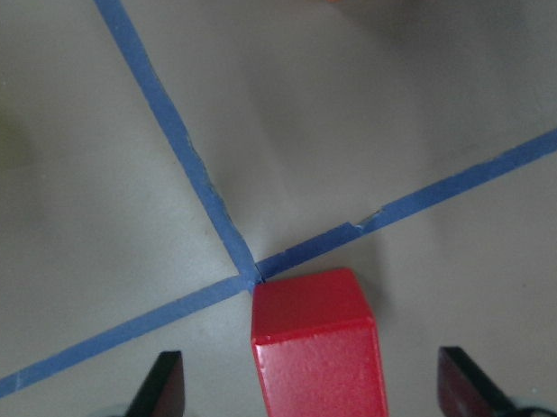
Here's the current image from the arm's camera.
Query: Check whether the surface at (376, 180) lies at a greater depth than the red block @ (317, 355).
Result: Yes
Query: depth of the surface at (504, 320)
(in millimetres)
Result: 212
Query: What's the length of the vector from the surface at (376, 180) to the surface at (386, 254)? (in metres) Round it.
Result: 0.04
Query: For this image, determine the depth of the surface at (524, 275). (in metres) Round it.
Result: 0.21
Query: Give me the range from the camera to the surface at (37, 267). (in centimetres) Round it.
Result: 20
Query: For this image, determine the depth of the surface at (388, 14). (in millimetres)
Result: 174
